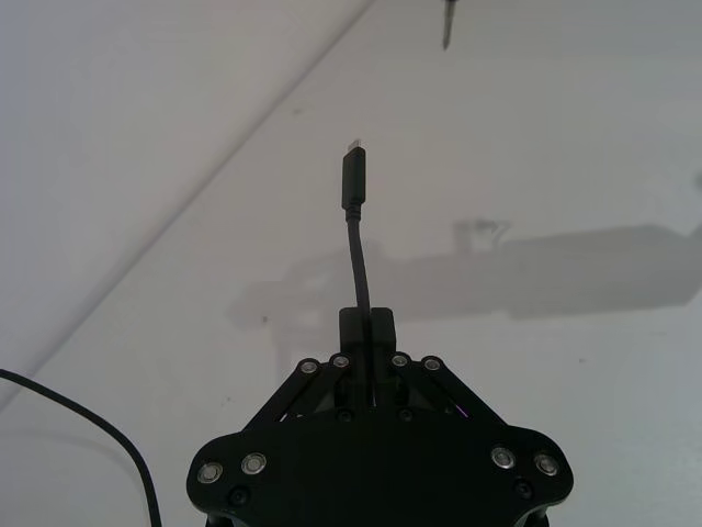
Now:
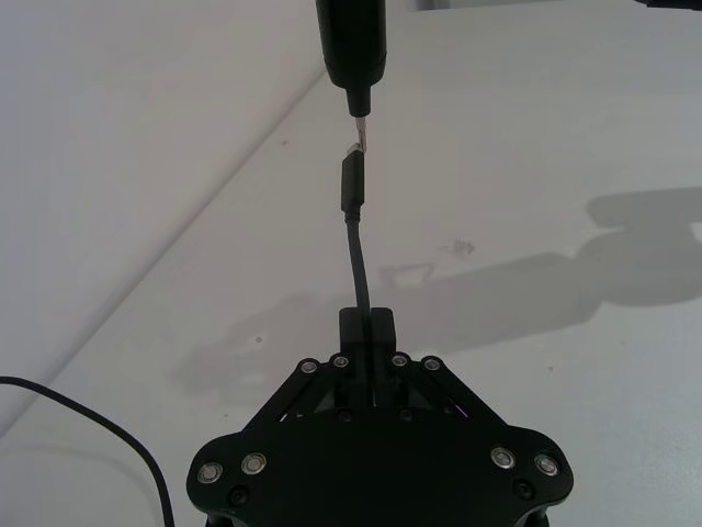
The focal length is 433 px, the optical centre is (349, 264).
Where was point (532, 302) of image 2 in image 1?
[559, 287]
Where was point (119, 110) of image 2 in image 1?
[118, 71]
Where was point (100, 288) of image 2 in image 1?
[100, 262]
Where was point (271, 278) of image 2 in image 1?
[279, 255]
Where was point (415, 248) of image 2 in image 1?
[432, 227]
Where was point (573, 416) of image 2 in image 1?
[603, 412]
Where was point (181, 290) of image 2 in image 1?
[184, 266]
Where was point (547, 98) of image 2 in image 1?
[578, 69]
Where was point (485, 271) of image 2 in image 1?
[508, 253]
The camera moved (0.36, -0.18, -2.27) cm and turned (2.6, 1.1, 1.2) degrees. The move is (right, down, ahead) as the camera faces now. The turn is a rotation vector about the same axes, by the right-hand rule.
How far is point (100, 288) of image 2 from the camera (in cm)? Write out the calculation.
Same point in image 1: (100, 262)
Lens distortion: small
With the camera's turn undone = (100, 262) rotated by (-2.6, -1.1, -1.2) degrees = (89, 287)
Disparity in x = 89 - 100 = -11 px
Pixels from centre = 89 - 349 = -260 px
Depth = (focal length * move right - pixels from centre * move ahead) / disparity = (433 * 0.36 - (-260) * (-2.27)) / (-11) = (155.88 - 590.2) / (-11) = -434.32 / (-11) = 39.5 cm
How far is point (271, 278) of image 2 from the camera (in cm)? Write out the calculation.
Same point in image 1: (279, 255)
Lens distortion: small
With the camera's turn undone = (279, 255) rotated by (-2.6, -1.1, -1.2) degrees = (270, 276)
Disparity in y = 276 - 278 = -2 px, too small to triangulate
Estimated depth ≈ 39.1 cm
